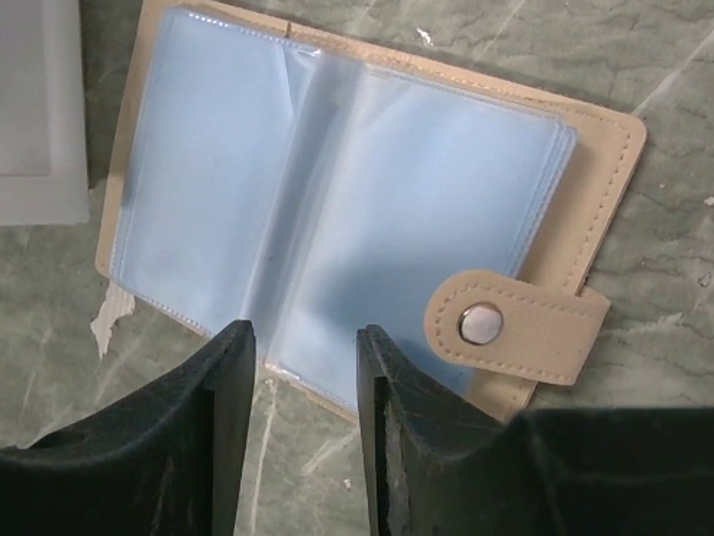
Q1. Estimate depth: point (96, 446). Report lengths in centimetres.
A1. about 7 centimetres

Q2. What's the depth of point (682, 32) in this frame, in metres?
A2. about 0.13 metres

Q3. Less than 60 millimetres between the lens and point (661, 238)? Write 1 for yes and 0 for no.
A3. 0

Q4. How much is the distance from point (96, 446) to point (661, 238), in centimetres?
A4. about 13 centimetres

